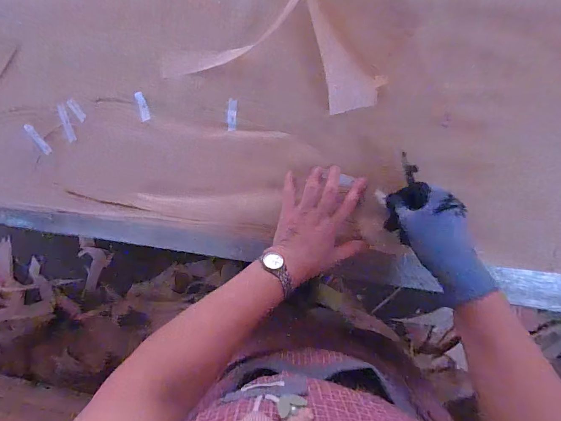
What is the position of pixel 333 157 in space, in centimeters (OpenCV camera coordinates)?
(7.4, -7.7, 49.4)

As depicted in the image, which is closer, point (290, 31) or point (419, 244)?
point (419, 244)

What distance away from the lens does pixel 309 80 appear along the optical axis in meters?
0.480

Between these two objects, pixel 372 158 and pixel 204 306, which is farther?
pixel 372 158

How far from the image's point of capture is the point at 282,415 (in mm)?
229

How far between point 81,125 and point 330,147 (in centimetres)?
39.5

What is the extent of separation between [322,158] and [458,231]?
19.5 centimetres

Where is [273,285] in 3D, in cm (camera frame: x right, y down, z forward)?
(-0.9, 9.2, 41.4)

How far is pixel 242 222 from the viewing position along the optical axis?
1.771 ft

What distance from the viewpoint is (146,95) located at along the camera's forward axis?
0.508m

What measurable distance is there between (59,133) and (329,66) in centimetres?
44.5

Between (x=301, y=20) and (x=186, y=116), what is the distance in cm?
21.2

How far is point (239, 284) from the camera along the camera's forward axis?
405mm

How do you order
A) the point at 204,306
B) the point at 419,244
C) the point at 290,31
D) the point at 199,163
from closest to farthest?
the point at 204,306 < the point at 419,244 < the point at 290,31 < the point at 199,163

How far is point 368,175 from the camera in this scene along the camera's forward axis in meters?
0.487

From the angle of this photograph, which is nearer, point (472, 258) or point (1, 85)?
point (472, 258)

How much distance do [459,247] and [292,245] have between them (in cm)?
19.7

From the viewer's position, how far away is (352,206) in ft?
1.591

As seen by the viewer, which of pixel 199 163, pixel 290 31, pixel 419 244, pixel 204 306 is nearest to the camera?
pixel 204 306

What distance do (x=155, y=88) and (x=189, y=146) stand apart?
0.331ft

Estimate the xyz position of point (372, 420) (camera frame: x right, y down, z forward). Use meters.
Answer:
(0.066, 0.152, 0.252)

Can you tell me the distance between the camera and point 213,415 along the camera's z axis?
247mm

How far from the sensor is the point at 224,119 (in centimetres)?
51.8
